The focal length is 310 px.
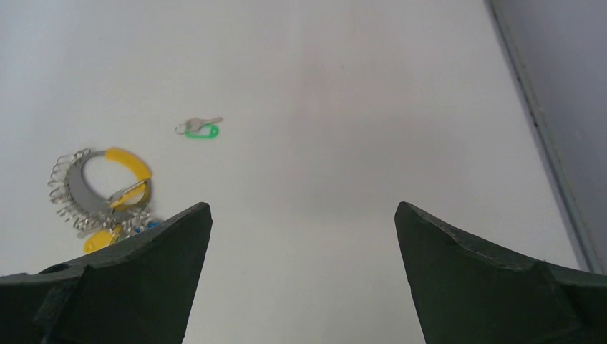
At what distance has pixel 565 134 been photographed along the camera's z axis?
412mm

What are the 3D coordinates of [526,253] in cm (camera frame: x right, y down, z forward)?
(24.9, 9.2, 34.5)

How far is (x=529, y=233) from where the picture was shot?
1.161 ft

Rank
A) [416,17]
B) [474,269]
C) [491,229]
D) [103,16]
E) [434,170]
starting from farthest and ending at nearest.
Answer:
[103,16]
[416,17]
[434,170]
[491,229]
[474,269]

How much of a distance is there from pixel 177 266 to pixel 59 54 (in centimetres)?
58.8

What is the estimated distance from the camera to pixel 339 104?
0.44 metres

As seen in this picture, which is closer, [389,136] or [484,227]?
[484,227]

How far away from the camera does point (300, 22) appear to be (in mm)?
510

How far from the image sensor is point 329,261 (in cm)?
35.2

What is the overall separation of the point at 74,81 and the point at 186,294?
523 millimetres

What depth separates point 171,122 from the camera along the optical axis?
0.44 m

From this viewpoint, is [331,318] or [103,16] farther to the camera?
[103,16]

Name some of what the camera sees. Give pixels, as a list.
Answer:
- ring [127, 158]

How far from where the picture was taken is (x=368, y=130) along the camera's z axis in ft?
1.38

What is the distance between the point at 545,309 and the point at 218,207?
36.3 centimetres

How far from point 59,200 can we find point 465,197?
20.38 inches

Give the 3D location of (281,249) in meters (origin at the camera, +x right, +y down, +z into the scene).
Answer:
(-0.029, 0.090, 0.359)

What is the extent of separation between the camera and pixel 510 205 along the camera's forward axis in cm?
36.8
